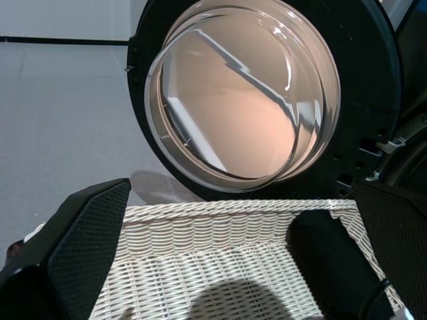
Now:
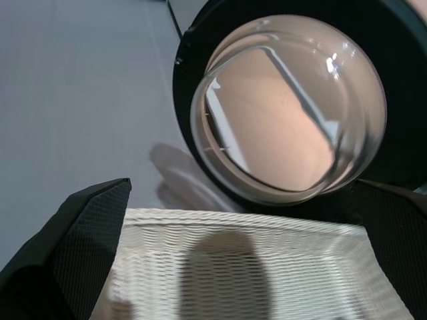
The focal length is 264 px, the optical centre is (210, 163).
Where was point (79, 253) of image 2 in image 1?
on the gripper
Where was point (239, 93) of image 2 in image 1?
[191, 82]
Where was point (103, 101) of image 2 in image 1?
[72, 136]
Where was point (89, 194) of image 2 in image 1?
on the gripper
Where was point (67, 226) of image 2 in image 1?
on the gripper
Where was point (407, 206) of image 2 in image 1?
on the gripper
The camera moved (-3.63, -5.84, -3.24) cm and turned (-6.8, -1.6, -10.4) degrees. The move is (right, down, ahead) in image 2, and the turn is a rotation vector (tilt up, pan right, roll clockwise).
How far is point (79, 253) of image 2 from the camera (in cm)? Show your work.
Same point in image 1: it moves with the camera, so can't triangulate
Depth ≈ 7.4 cm
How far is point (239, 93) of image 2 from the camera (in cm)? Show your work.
Same point in image 1: (191, 82)
Lens distortion: small
Without the rotation = (191, 82) rotated by (6.8, 1.6, 10.4) degrees = (216, 45)
Shift in y = 45 - 93 = -48 px
Pixels from centre = 45 - 163 = -118 px
Depth = (focal length * move down - pixels from centre * move ahead) / shift = (264 * (-5.84) - (-118) * (-3.24)) / (-48) = (-1541.76 - 382.32) / (-48) = -1924.08 / (-48) = 40.1 cm
